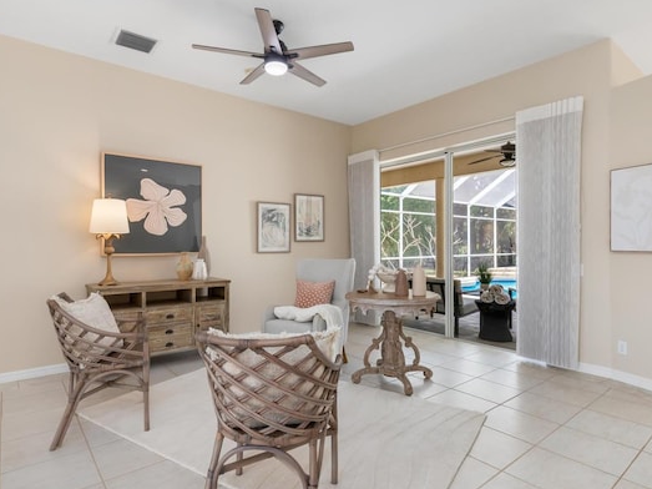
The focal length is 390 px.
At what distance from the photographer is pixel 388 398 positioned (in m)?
3.09

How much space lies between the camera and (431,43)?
11.8 ft

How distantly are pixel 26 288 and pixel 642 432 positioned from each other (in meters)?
4.95

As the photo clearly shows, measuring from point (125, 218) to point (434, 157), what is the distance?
3.78 metres

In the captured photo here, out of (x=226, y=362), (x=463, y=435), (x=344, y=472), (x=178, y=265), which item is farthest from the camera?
(x=178, y=265)

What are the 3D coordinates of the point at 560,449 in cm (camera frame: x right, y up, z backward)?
(139, -121, -234)

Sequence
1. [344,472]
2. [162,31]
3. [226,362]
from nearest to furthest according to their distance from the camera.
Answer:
1. [226,362]
2. [344,472]
3. [162,31]

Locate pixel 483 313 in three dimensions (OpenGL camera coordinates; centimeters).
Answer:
(193, -85, -484)

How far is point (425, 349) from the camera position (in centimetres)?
450

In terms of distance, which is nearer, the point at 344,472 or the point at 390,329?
the point at 344,472

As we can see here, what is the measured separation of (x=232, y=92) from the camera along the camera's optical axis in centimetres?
477

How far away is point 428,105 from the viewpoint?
5.09 m

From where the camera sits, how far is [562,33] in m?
3.42

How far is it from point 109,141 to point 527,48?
424 cm

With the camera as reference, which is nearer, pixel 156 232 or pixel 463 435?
pixel 463 435

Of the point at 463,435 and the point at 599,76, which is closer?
the point at 463,435

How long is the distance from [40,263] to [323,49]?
126 inches

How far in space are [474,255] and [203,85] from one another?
386 centimetres

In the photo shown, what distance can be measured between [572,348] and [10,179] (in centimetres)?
538

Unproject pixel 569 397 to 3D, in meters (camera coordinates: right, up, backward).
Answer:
(1.92, -1.20, -3.12)

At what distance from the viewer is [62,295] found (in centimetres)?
286

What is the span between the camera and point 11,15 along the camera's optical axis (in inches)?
124

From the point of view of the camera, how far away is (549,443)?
2416mm
